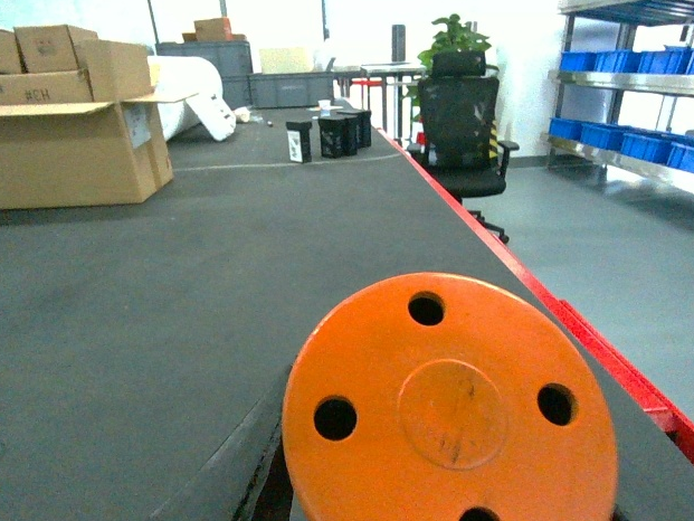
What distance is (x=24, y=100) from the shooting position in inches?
42.43

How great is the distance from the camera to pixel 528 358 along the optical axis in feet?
0.221

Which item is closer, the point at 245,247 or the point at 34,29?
the point at 245,247

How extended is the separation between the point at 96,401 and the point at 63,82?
90.0 cm

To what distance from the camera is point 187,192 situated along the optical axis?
1239 millimetres

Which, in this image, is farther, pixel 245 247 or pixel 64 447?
pixel 245 247

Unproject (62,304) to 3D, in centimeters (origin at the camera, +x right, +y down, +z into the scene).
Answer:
(-44.6, 7.0, 70.1)

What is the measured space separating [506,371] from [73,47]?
1.326 meters

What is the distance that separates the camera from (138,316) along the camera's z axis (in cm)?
66.0

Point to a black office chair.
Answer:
(460, 133)

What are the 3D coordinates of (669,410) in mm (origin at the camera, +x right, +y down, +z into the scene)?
(329, 154, 448)

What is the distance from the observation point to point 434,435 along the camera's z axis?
0.213ft

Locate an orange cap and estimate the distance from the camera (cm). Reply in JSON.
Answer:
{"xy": [449, 414], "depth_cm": 6.6}

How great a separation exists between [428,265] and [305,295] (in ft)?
0.675

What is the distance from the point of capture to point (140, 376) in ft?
1.747

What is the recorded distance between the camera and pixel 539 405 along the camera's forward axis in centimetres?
6.8

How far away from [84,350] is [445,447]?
25.14 inches

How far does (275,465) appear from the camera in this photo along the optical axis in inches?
2.67

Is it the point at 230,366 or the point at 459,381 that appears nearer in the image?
the point at 459,381
